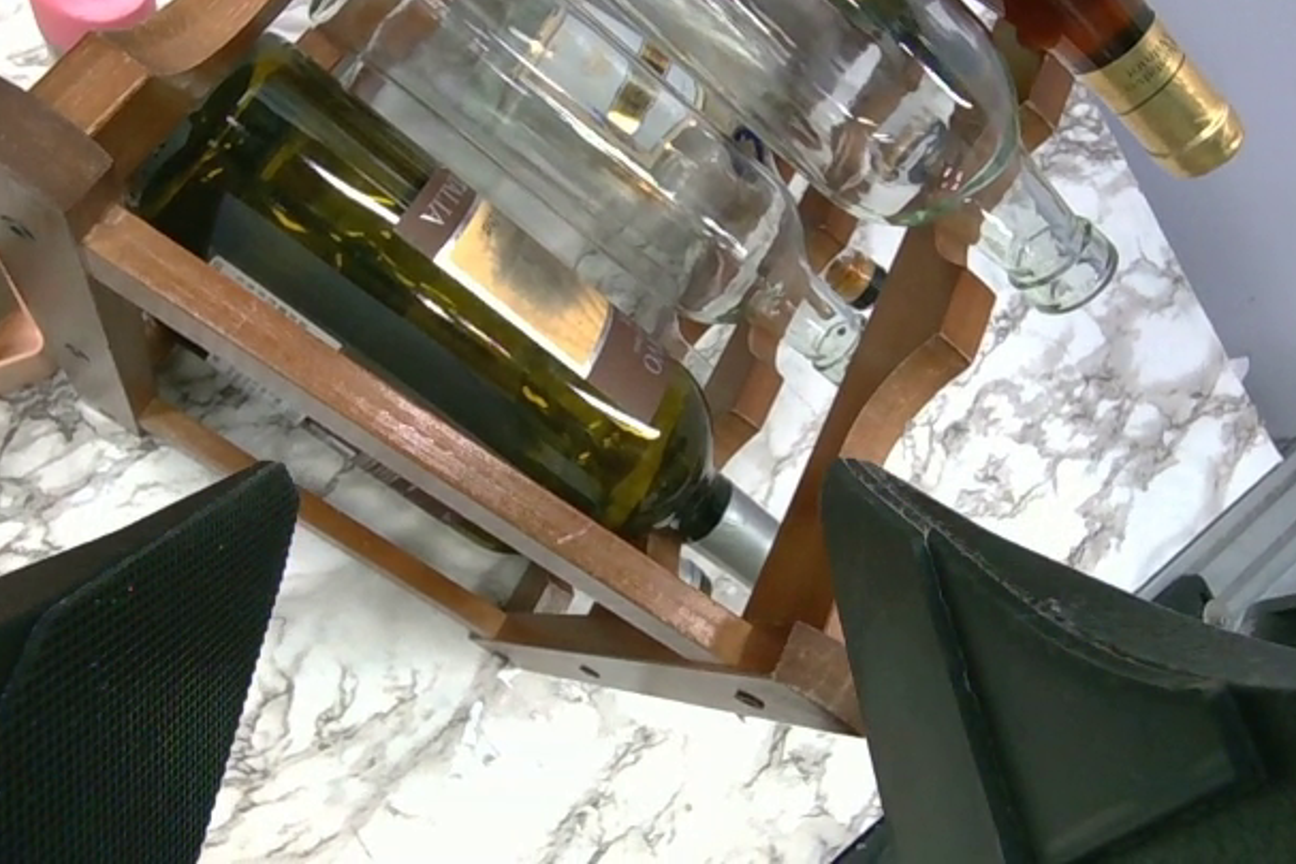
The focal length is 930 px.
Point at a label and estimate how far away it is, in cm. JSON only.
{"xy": [449, 225], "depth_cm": 27.9}
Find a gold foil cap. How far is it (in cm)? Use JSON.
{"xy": [1154, 86], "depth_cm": 32.3}
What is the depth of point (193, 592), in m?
0.111
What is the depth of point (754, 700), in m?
0.236
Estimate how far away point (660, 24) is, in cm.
24.9
